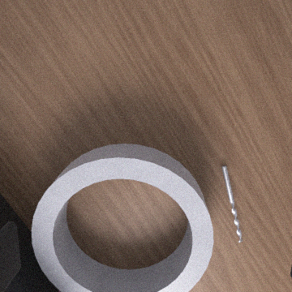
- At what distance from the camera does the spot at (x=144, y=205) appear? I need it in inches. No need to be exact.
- 7in
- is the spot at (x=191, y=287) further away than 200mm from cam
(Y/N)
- N
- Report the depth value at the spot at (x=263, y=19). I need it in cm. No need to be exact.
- 14cm
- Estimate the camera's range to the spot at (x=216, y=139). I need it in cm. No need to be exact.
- 16cm
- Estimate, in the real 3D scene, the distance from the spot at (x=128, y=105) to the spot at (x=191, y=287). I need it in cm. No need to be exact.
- 11cm
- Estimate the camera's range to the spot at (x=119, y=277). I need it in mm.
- 183mm
